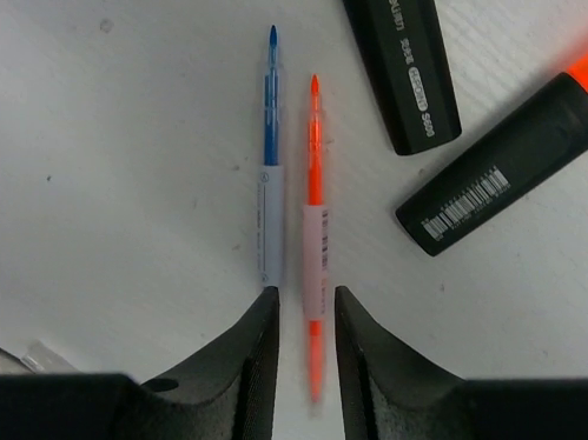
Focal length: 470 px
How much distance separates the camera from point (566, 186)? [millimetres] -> about 169 millimetres
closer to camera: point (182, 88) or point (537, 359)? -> point (182, 88)
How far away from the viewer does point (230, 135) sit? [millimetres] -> about 170 millimetres
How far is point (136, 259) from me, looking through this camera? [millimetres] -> about 189 millimetres
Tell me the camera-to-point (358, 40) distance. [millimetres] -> about 150 millimetres
